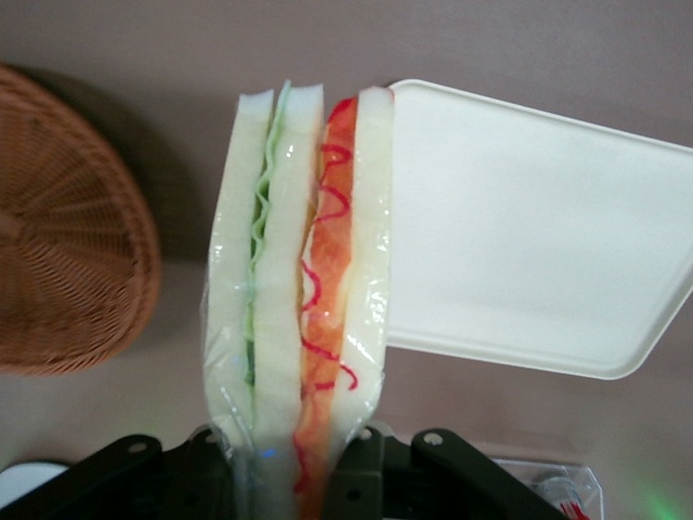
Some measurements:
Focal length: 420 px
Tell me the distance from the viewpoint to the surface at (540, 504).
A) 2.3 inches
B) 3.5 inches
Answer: B)
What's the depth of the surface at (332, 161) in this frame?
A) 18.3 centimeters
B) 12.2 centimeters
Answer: B)
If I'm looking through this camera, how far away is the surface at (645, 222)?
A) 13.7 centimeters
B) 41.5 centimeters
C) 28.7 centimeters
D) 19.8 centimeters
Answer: B)
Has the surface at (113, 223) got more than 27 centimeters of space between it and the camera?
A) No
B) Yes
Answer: B)
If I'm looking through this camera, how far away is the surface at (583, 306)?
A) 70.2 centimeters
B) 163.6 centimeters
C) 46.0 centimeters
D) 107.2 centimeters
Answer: C)
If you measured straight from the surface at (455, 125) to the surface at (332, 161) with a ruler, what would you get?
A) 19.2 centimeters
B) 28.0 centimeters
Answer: B)
